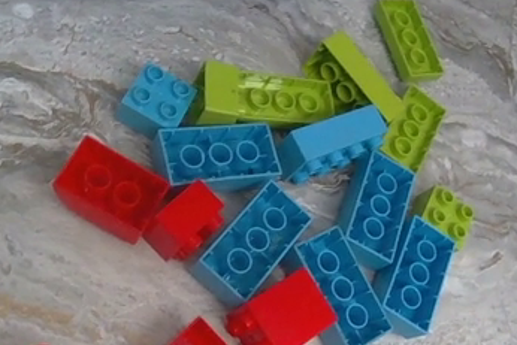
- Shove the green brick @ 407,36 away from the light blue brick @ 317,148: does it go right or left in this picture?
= right
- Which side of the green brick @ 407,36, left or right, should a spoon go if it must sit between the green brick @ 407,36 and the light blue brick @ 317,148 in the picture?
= left
